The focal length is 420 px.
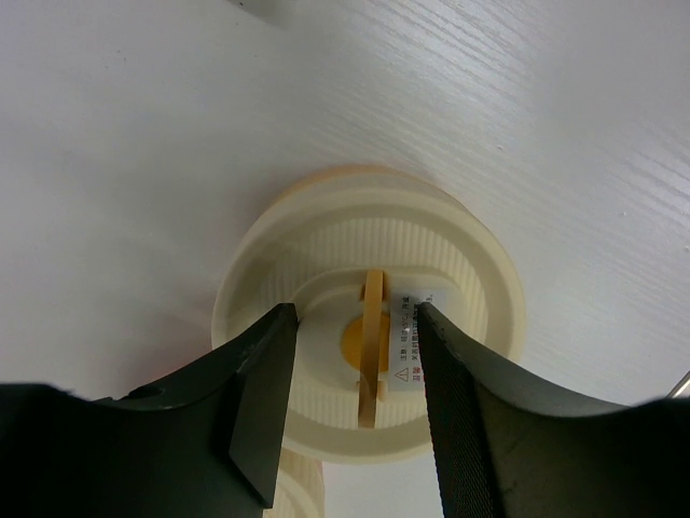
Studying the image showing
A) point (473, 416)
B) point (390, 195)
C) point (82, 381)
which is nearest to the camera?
point (473, 416)

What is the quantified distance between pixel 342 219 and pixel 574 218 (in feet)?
0.447

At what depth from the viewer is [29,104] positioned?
0.175m

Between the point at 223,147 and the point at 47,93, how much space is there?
74 mm

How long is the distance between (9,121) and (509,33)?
21.6 centimetres

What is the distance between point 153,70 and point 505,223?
174 millimetres

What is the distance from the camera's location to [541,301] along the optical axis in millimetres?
226

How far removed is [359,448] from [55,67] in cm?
20.0

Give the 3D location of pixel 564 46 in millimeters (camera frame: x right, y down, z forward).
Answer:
(93, -93, 182)

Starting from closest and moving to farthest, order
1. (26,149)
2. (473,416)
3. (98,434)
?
(98,434), (473,416), (26,149)

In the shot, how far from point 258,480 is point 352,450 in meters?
0.084

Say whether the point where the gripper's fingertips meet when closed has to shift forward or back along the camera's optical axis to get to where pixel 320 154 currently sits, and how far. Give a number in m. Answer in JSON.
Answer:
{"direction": "forward", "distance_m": 0.041}

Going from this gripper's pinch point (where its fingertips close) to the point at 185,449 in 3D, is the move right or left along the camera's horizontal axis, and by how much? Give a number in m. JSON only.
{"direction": "left", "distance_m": 0.024}

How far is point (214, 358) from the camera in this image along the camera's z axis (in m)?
0.094

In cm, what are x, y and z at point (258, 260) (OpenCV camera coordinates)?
(-3.1, 0.0, 14.1)

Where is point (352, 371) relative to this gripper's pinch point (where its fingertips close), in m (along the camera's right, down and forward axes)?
(0.000, 0.022, 0.007)

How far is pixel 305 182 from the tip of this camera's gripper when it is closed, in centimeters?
7.4

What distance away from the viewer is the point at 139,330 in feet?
0.705

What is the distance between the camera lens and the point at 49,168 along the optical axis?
184mm

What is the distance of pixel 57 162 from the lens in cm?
18.4

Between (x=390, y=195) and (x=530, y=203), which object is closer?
(x=390, y=195)

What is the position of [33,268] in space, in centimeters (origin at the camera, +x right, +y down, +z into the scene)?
(-15.2, 0.4, 19.9)

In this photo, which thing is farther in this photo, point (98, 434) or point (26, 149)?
point (26, 149)

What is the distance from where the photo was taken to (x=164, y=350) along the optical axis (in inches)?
8.64

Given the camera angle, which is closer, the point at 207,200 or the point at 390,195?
the point at 390,195

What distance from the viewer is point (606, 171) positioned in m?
0.203

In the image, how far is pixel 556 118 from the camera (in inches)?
7.58
